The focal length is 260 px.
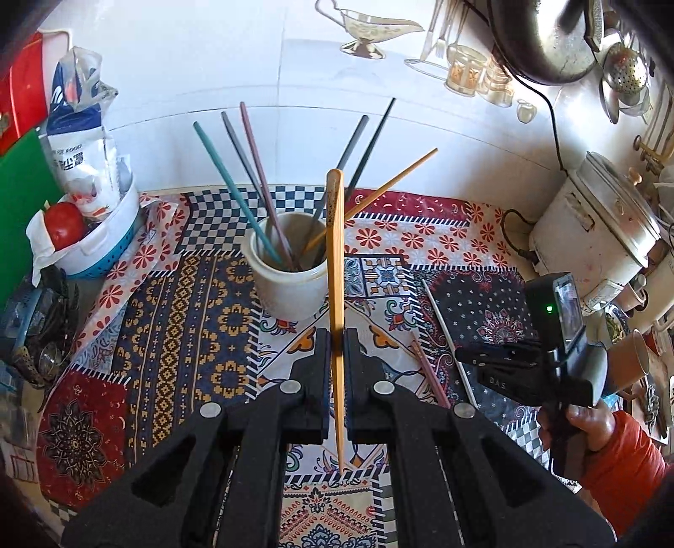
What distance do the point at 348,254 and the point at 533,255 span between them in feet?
1.222

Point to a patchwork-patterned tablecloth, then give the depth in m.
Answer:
(185, 337), 0.257 m

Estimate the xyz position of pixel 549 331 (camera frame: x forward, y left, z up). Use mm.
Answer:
(152, -170, -48)

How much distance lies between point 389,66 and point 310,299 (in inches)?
11.96

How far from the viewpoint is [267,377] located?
0.249 m

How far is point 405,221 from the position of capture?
1.416 ft

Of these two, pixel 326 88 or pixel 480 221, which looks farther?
pixel 480 221

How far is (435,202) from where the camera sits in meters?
0.422

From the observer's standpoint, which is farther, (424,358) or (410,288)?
(410,288)

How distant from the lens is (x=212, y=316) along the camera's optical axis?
10.99 inches

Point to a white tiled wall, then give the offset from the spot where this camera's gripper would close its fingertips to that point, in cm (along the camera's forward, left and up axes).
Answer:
(177, 76), offset (8.2, 20.7, 28.7)

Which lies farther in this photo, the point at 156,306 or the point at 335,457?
the point at 156,306

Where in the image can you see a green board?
[21,210]

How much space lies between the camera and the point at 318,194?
1.276 ft

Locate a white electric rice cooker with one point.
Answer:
(597, 227)

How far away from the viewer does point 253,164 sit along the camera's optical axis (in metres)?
0.348

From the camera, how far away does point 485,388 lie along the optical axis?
268 mm

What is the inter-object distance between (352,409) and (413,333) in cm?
25.4

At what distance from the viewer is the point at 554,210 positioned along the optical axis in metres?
0.360

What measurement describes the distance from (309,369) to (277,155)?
335 millimetres

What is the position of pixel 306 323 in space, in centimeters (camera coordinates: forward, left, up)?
(29.6, 3.6, -6.0)
